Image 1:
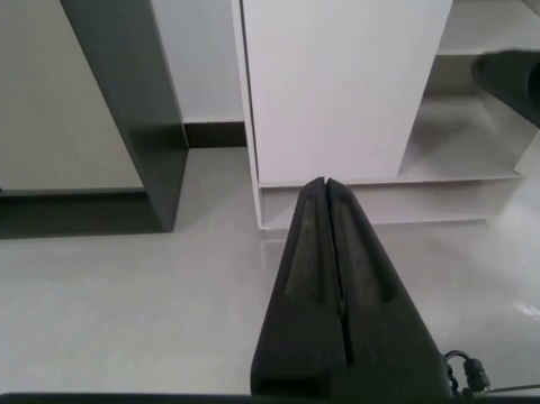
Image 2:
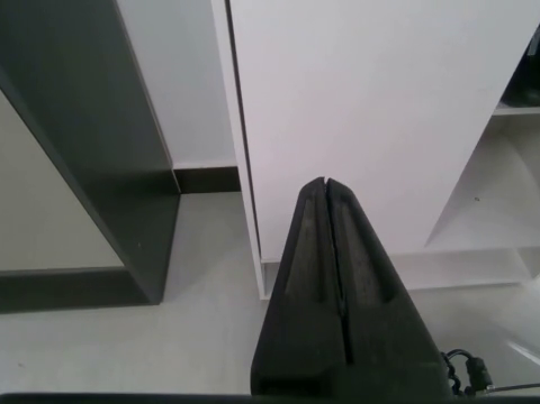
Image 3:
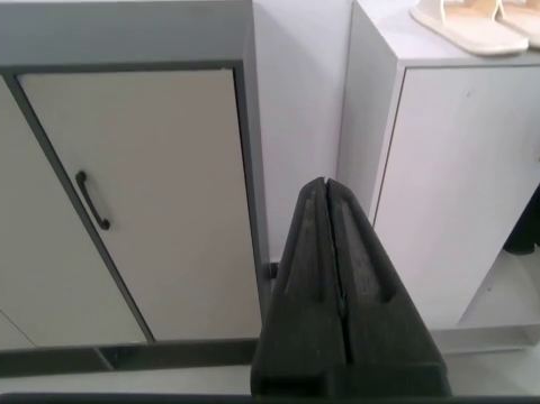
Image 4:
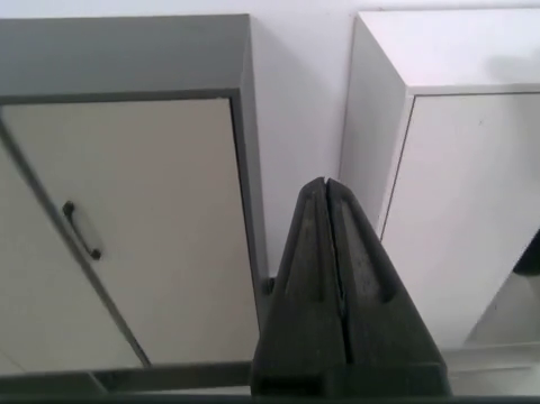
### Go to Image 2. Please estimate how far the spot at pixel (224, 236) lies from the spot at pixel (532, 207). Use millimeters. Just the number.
548

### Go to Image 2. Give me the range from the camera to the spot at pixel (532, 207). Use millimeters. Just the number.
560

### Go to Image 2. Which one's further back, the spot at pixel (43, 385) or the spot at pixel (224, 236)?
spot at pixel (224, 236)

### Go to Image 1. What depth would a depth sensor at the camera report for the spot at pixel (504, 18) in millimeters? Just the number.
566

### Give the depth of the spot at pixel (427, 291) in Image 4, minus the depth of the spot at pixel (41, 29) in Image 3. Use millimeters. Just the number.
112

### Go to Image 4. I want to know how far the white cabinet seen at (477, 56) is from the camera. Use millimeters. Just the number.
442

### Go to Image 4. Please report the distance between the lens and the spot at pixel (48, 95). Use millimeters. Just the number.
398

